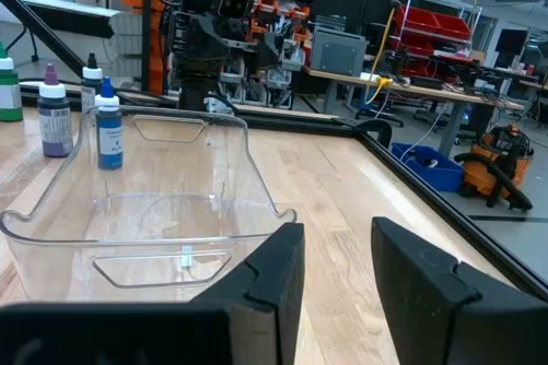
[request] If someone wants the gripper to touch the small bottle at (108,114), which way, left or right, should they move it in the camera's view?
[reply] left
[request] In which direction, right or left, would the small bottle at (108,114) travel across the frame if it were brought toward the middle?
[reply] right
